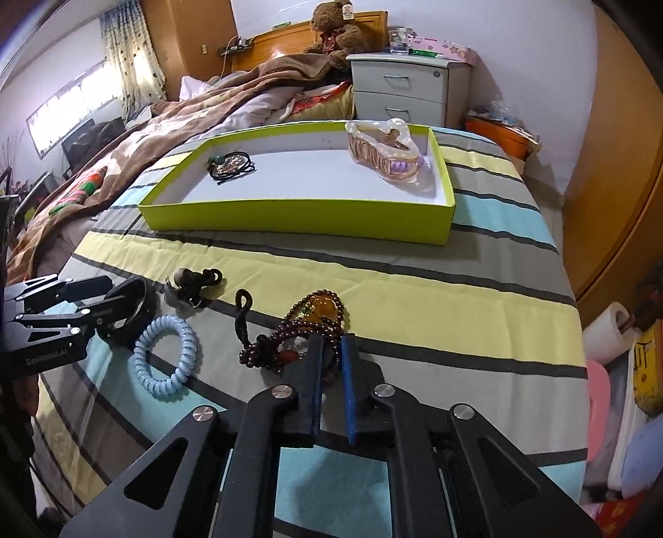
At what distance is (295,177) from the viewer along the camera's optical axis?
0.755 feet

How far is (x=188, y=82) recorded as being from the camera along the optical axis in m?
1.315

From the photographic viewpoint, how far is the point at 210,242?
19.0 cm

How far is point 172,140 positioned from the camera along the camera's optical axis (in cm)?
58.9

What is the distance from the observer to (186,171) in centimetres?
25.0

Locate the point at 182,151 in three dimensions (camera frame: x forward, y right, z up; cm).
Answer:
(37.1, -27.3, 23.5)

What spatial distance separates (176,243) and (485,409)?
254mm

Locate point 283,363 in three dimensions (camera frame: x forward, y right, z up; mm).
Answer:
(118, -23, -42)

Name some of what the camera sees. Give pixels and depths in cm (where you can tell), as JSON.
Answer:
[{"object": "dark-red beaded bracelet", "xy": [298, 331]}, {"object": "black band", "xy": [145, 306]}, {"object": "lime-green tray", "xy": [289, 215], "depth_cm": 16.5}, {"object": "paper roll", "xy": [609, 335]}, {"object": "light-blue coil hair tie", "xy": [165, 360]}, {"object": "bear hair tie", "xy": [194, 282]}]

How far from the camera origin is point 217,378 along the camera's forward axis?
0.402 feet

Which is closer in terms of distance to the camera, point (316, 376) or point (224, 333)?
point (316, 376)

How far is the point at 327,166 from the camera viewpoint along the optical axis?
23.6 cm

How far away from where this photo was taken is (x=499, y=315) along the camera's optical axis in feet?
0.403

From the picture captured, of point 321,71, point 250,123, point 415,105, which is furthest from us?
point 321,71

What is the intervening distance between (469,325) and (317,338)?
0.272ft

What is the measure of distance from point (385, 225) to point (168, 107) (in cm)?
211.3

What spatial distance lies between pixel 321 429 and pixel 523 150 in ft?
3.883

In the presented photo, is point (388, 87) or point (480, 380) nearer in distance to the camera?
point (480, 380)
